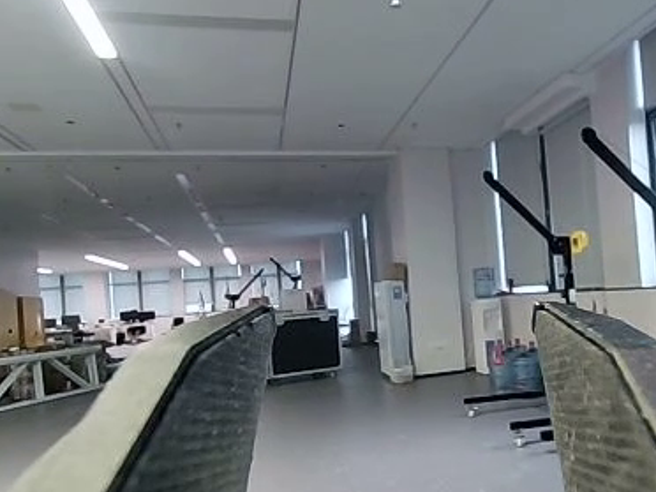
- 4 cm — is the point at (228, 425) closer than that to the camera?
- Nope
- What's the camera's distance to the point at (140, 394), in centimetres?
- 7.1 cm
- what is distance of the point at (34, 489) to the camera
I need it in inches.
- 2.6 in
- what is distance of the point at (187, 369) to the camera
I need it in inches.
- 2.9 in
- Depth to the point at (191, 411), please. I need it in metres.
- 0.074 m
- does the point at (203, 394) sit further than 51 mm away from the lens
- Yep
